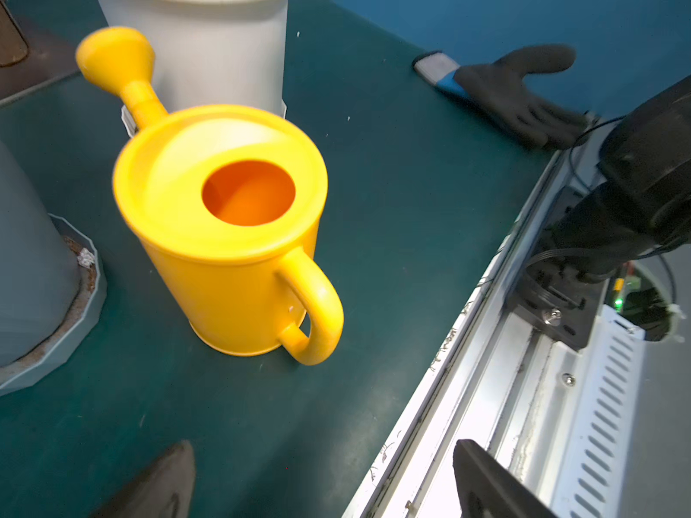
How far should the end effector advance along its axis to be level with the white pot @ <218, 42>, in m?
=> Around 0.184 meters to go.
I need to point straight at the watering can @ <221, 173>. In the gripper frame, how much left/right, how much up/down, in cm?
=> Move 4.8 centimeters to the left and 6.9 centimeters up.
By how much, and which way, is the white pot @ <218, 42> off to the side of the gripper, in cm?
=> My estimate is 7.2 centimeters to the left.
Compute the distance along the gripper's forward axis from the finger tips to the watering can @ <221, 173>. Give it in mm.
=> 79 millimeters in the pointing direction.
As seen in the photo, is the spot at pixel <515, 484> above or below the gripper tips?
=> In the photo, the spot at pixel <515, 484> is below the gripper tips.
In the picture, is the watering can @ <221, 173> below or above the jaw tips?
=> The watering can @ <221, 173> appears above the jaw tips in the picture.
